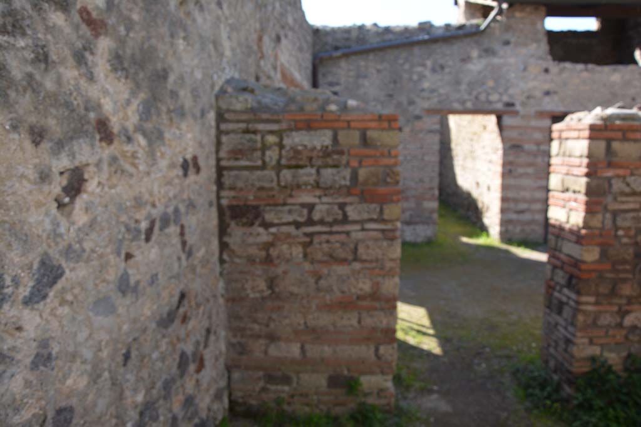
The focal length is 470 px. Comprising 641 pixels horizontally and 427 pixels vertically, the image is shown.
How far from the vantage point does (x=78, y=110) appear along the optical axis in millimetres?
1504

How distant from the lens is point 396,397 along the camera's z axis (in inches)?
148

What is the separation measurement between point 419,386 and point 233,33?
3135mm

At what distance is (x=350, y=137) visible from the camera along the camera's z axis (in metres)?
3.05

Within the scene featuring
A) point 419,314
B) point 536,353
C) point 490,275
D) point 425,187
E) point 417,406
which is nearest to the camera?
point 417,406

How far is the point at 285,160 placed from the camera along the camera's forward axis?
3.05 metres

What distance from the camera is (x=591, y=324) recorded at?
3539mm

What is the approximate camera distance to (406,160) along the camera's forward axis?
9117mm

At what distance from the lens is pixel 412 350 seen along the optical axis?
181 inches

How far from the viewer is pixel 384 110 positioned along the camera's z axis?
3.07 m

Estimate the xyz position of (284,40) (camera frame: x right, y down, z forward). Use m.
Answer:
(-0.44, -2.12, 5.81)

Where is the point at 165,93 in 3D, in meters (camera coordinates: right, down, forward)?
(-0.71, -0.55, 2.18)

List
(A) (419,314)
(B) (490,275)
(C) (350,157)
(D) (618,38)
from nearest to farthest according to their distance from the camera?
1. (C) (350,157)
2. (A) (419,314)
3. (B) (490,275)
4. (D) (618,38)

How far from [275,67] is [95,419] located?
4.25 metres

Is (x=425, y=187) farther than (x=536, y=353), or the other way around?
(x=425, y=187)

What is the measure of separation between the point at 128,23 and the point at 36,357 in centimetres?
123

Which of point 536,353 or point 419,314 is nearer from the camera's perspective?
point 536,353

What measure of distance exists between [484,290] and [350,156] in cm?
432

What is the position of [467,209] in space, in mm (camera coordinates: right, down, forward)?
(3694, -110, 11922)

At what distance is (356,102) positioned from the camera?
10.4 feet

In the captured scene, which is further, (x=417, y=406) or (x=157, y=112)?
(x=417, y=406)

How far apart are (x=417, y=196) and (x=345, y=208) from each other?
6398 mm

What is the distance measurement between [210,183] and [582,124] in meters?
2.70
